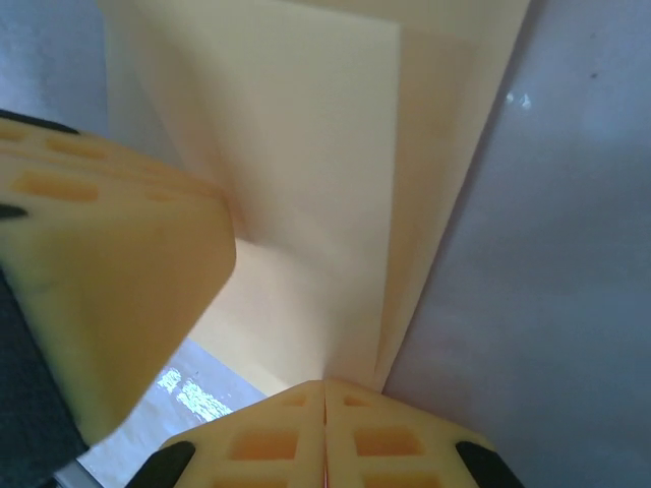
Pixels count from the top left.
Identify the one closer to the camera: the spot at <213, 158> or the spot at <210, 408>. The spot at <213, 158>
The sheet at <306, 153> is how far from the camera (centimetres)? No need to be exact. ~8 cm
Tell me the distance between the camera and the spot at <206, 382>. Answer in centimetres. No need to be exact. ~12 cm
How far is the spot at <253, 449> from where the picture was taken (centimetres)? No need to be exact. ~7 cm
What is the distance between the camera and the spot at <195, 38> (centimetres)? No need to be exact. ~8 cm
Work out how far the spot at <377, 99> is from the camera's viewpoint. Answer in centimetres. No need to be exact. ~7 cm
What's the distance to the spot at <442, 355> from the camera position (centimetres)? No need to be exact. ~7 cm
